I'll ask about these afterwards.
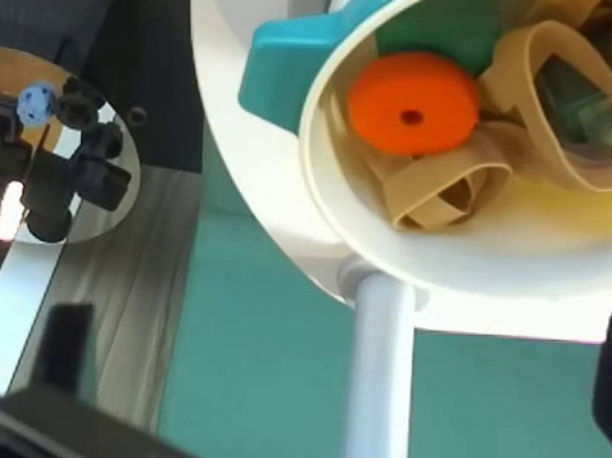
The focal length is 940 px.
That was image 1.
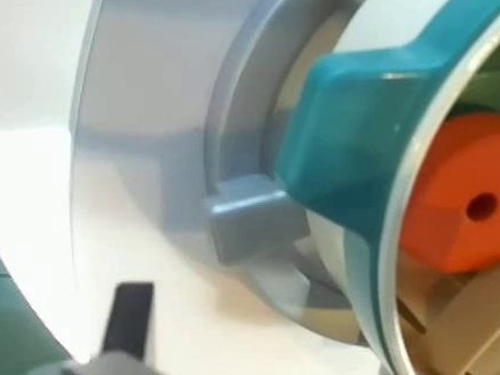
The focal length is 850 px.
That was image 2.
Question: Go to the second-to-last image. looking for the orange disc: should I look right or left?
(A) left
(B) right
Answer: B

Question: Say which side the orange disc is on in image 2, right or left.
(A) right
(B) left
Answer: A

